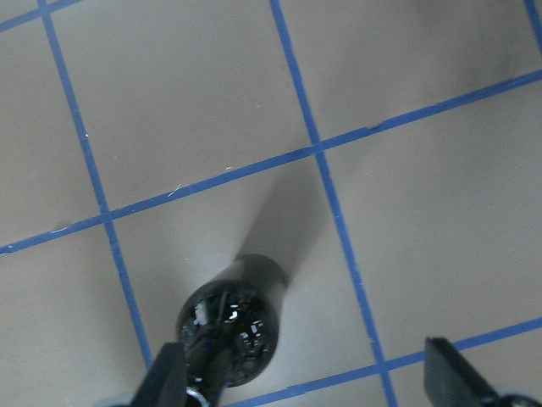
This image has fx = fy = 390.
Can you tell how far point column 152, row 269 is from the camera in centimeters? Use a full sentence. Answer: From the viewpoint of this photo, point column 152, row 269 is 42.7 cm away.
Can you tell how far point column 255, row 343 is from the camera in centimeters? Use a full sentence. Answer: From the viewpoint of this photo, point column 255, row 343 is 25.3 cm away.
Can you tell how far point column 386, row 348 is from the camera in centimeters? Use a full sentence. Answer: From the viewpoint of this photo, point column 386, row 348 is 40.9 cm away.
